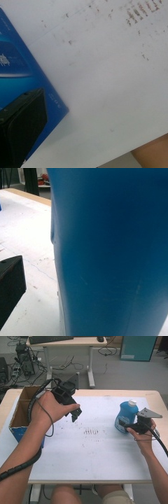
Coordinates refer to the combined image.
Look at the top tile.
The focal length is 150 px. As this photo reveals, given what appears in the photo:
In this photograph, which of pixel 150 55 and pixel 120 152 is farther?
pixel 120 152

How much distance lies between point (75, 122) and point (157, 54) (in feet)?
0.708

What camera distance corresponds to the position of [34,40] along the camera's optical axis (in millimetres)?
314

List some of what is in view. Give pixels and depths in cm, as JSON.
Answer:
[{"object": "sheet", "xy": [118, 78], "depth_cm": 29.7}]

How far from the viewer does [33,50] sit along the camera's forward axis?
0.317 m

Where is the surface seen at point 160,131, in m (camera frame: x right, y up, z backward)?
(0.159, -0.098, -0.300)

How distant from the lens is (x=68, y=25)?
0.297 meters

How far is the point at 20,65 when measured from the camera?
257 millimetres

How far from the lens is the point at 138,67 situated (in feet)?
0.943

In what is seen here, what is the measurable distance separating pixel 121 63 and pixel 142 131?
149 mm

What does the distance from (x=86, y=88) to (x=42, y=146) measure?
6.62 inches

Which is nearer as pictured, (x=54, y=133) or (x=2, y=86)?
(x=2, y=86)

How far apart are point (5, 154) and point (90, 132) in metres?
0.276

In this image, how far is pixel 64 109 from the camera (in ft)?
1.019

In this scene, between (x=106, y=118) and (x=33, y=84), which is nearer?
(x=33, y=84)

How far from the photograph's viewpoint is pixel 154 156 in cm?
36.3

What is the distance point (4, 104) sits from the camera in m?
0.181

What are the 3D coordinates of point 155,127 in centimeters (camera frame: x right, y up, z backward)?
(14.9, -9.1, -30.1)
